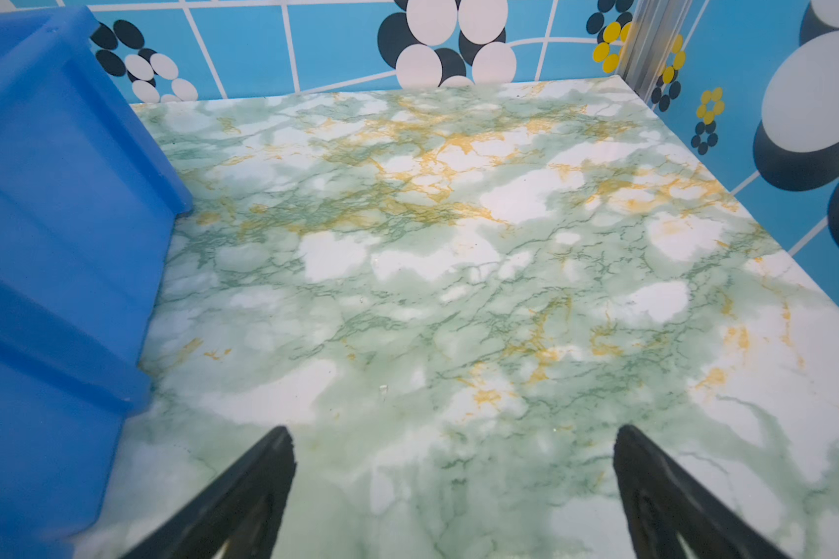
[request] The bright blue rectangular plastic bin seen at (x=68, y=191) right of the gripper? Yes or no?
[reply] No.
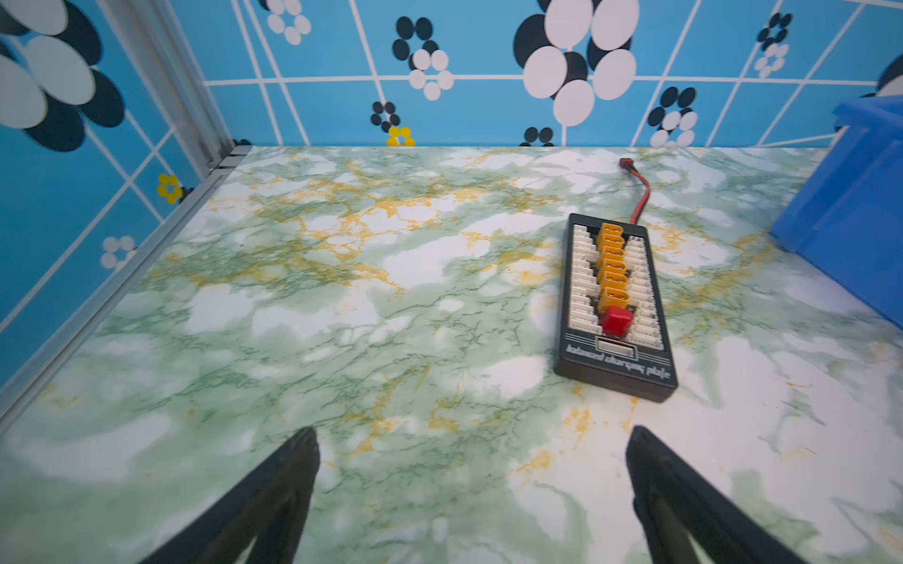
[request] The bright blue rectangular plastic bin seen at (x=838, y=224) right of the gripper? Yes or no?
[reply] Yes.
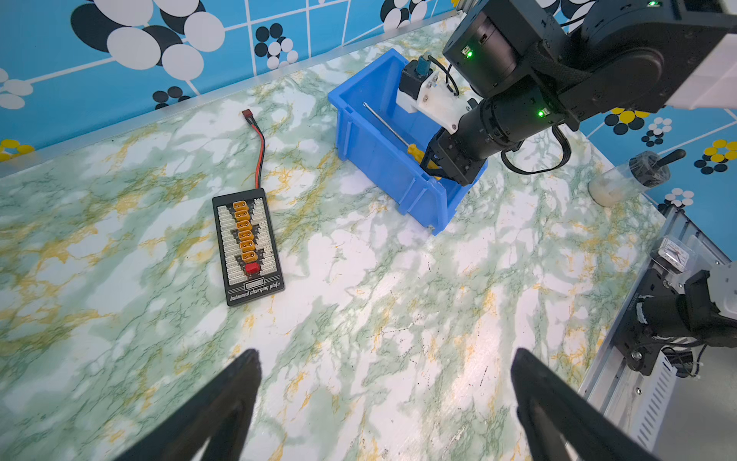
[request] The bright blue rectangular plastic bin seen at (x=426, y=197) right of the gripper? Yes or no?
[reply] Yes.
